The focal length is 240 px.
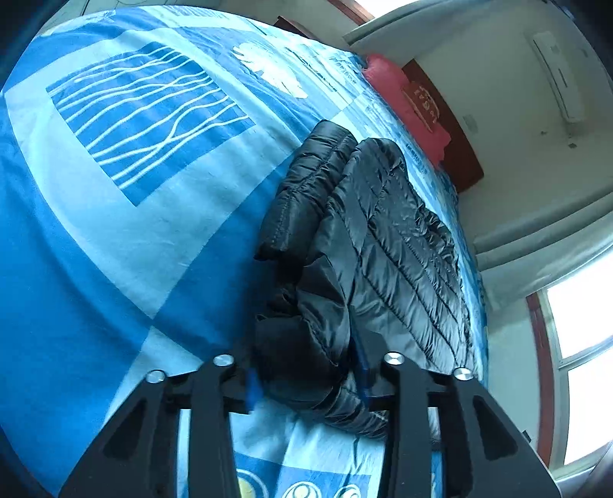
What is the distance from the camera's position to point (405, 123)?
1090mm

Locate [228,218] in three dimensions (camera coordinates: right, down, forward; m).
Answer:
(-0.051, -0.025, 0.143)

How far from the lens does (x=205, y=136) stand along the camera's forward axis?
14.9 centimetres

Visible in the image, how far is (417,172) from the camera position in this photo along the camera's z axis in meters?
0.75

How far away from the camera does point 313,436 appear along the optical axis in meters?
0.13

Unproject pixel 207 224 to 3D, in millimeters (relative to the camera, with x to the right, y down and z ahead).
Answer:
(-61, -20, 131)

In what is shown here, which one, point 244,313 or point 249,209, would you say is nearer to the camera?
point 244,313

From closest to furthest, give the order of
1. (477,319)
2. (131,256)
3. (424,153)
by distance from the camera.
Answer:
(131,256) → (477,319) → (424,153)

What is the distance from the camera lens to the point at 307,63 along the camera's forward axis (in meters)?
0.41

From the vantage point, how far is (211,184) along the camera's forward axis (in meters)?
0.14

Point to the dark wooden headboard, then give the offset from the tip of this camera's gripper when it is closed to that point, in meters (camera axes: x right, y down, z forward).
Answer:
(448, 126), offset (1.059, -1.017, 1.197)

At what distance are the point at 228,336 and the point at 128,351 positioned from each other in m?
0.06

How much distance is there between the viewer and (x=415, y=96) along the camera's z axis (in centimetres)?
105.0

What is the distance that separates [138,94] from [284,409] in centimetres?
24.8

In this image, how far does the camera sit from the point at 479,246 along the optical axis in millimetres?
1061

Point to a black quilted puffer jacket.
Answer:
(383, 245)

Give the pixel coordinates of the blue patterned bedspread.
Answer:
(134, 230)

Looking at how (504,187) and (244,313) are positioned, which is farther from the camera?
(504,187)

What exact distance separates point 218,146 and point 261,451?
21.0 cm

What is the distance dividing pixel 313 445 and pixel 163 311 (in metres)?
0.13
